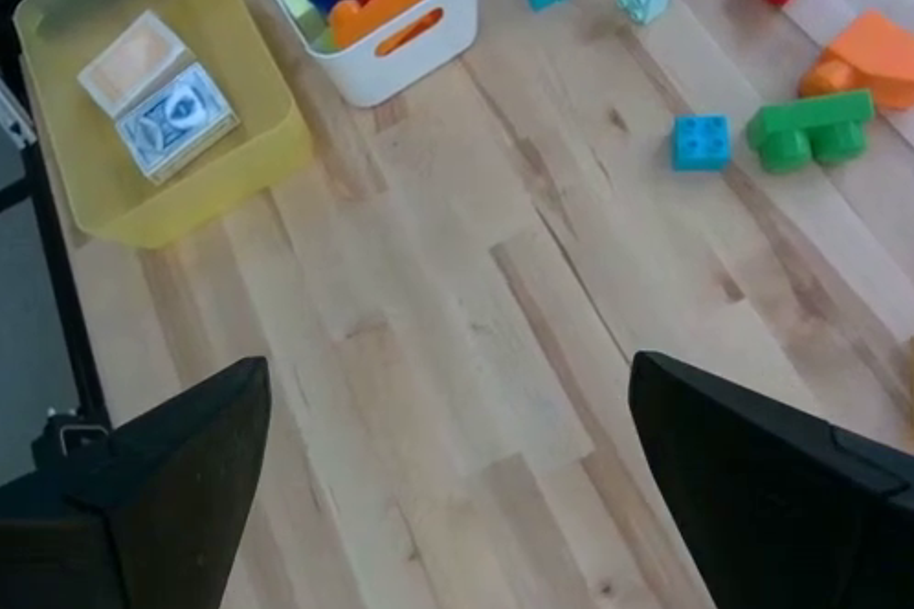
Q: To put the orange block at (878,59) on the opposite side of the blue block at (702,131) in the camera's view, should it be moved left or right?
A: left
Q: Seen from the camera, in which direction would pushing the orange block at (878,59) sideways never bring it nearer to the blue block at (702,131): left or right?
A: right
